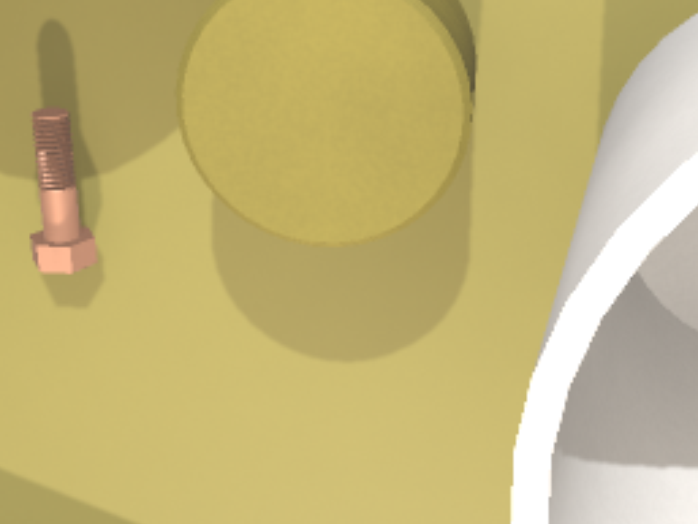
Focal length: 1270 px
Of the two, the bolt located at (x=58, y=199) and the point at (x=639, y=223), the one nearest the camera is the point at (x=639, y=223).
Of the two, the point at (x=74, y=213) and the cylinder located at (x=329, y=90), the one nearest the camera is the cylinder located at (x=329, y=90).
Of the two, the point at (x=126, y=348) and the point at (x=661, y=357), the one nearest the camera is the point at (x=661, y=357).
In this image, the depth of the point at (x=479, y=329) is roughly 183 millimetres.
